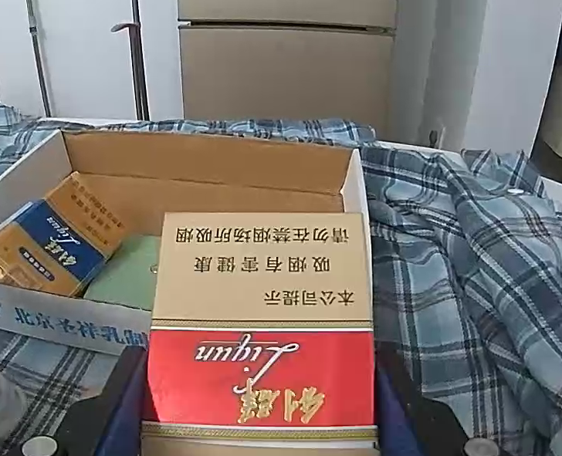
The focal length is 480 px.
[request] If I'm looking through this camera, how far away is the point at column 353, row 151? A rough figure will do.
[reply] 13 inches
[request] distance camera the point at column 325, row 236
A rough figure will do.
[reply] 5 inches
[request] Looking at this photo, what's the depth of the point at column 525, row 55? A rough figure will do.
[reply] 44 inches
[request] what depth is the point at column 67, row 390 at
A rough figure will do.
[reply] 8 inches
[request] The point at column 556, row 105 nearer to the lens than the point at column 160, row 433? (yes/no)
[reply] No
[request] Compute the norm of the vector from the point at column 160, row 433 to the point at column 127, row 262. A rough figure will do.
[reply] 7 inches
